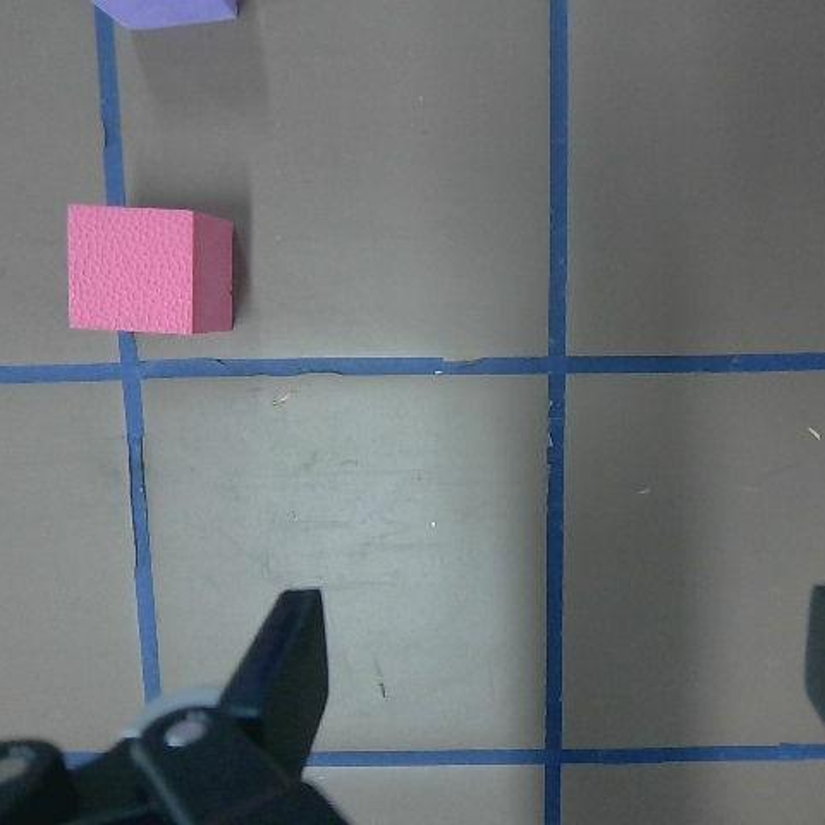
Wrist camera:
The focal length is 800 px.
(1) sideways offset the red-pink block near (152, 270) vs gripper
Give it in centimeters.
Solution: 18.7 cm to the left
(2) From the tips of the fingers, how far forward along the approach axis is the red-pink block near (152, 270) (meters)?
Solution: approximately 0.238 m
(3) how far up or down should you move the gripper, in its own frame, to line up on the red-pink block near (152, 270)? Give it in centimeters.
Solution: 5.7 cm up
